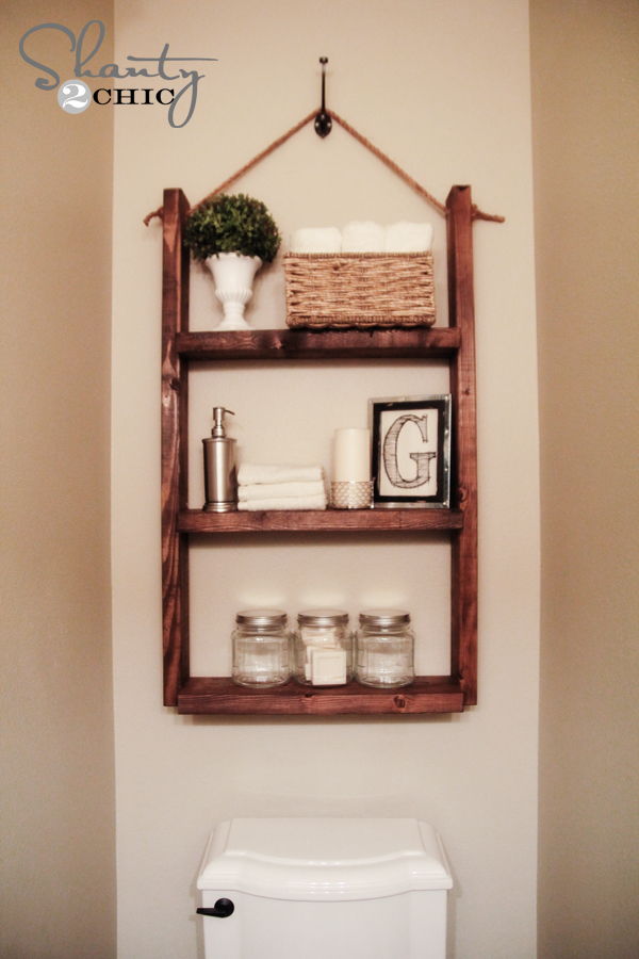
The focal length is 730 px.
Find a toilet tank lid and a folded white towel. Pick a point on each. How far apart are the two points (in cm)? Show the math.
Toilet tank lid: pixel (325, 858), depth ≈ 125.4 cm
Folded white towel: pixel (284, 503), depth ≈ 132.7 cm
Gap in the image plane ≈ 61.3 cm
Depth gap = 132.7 − 125.4 = 7.3 cm
Straight-line distance = √(gap in the image plane² + depth gap²) = √(61.3² + 7.3²) = 61.7 cm
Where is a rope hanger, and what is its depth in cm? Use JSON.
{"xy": [323, 130], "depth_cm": 147.1}
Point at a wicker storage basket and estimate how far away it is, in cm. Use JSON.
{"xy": [359, 290], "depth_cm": 128.6}
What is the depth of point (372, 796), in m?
1.444
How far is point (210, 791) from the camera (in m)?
1.445
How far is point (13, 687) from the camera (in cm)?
112.1
